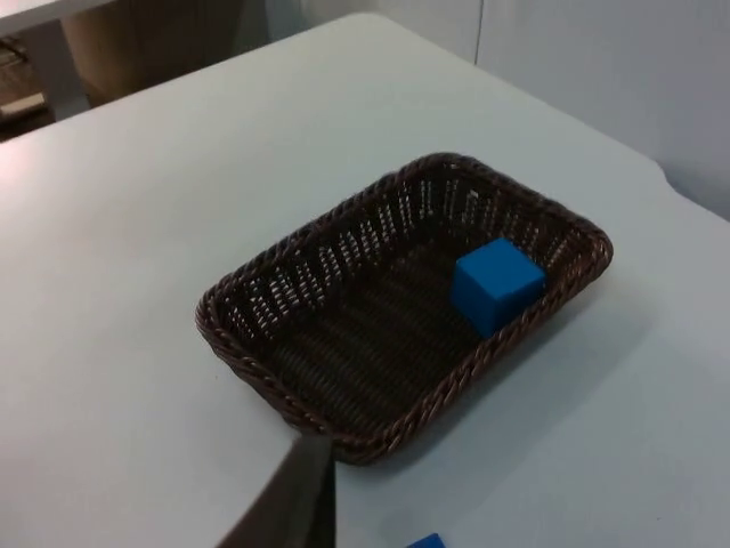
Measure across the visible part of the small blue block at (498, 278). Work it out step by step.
True size ≈ 6.6 cm
Opposite edges: (462, 312), (524, 255)
Size in pixels = √((524 − 462)² + (312 − 255)²) = 84 px
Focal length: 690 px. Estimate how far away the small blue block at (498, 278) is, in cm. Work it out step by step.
Distance from the camera = focal length × true size / size in pixels = 690 × 6.6 / 84 = 54.2 cm
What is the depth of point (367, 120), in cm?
79.0
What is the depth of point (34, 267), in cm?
62.8
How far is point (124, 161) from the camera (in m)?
0.739
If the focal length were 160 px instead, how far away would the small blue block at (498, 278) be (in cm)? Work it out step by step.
Distance from the camera = focal length × true size / size in pixels = 160 × 6.6 / 84 = 12.6 cm
